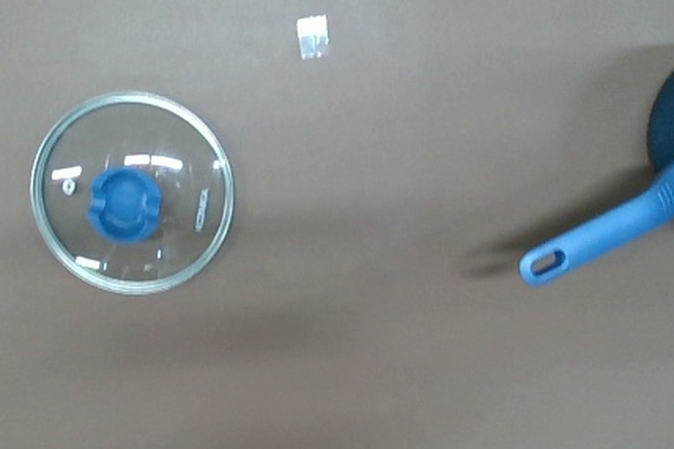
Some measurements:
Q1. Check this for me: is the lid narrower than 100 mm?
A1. no

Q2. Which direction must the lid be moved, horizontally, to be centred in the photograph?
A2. right

